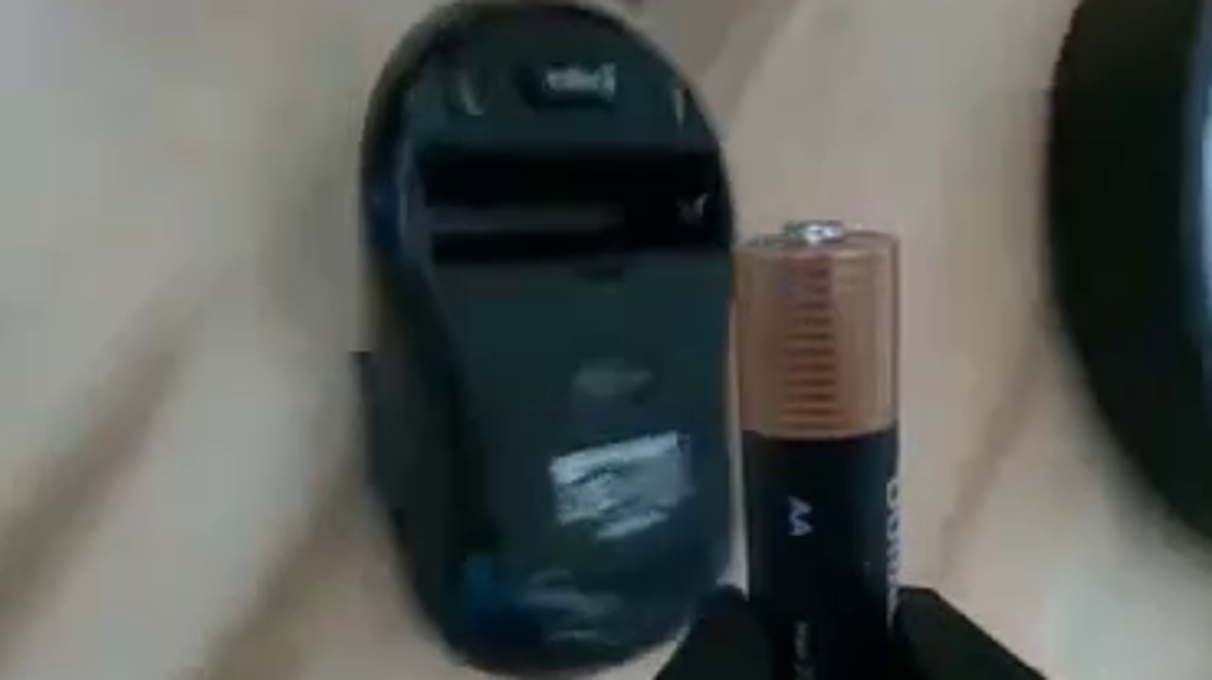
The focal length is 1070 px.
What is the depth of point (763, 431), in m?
0.09
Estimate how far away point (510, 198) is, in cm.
15.6
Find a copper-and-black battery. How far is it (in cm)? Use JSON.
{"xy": [812, 271], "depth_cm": 8.7}
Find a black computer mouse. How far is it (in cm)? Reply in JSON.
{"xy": [543, 369], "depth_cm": 15.7}
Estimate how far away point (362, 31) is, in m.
0.16
